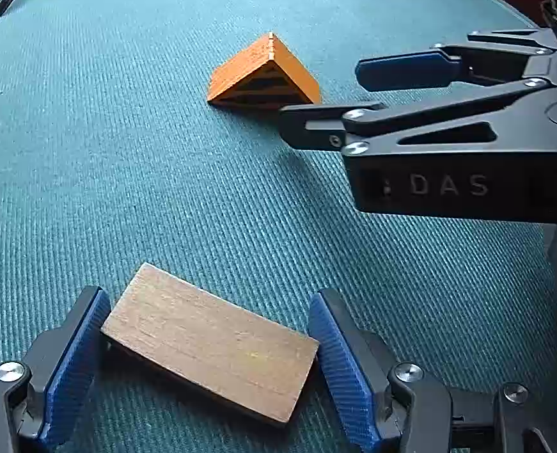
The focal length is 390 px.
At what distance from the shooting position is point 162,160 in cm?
15.9

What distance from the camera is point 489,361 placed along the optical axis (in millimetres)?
128

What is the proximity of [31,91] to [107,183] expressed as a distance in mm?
92

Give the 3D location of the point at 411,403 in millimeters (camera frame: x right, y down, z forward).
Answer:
(29, 37, 74)

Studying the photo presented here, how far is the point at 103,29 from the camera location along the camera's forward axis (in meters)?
0.221

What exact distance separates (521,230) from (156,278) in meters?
0.167

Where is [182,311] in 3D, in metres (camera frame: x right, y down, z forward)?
(-0.026, 0.024, 0.108)

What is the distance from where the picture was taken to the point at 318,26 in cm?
25.4

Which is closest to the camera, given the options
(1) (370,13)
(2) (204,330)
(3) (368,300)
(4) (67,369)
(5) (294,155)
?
(4) (67,369)

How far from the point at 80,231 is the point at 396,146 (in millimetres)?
112

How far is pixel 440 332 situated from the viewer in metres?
0.133

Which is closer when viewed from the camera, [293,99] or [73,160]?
[73,160]

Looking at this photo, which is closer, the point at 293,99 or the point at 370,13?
the point at 293,99

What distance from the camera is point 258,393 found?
0.098 metres

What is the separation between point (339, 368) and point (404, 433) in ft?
0.099

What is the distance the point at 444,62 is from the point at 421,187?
96mm

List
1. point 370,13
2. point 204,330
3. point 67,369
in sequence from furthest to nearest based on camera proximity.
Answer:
point 370,13, point 204,330, point 67,369

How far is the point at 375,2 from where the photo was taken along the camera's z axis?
0.303 meters

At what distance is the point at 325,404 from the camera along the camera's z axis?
11.3 centimetres

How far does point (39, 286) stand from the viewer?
0.386 ft

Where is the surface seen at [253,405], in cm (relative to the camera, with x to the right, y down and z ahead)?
(-0.5, 4.7, 9.6)

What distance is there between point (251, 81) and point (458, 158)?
11.8 centimetres

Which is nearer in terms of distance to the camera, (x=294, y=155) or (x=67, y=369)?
(x=67, y=369)
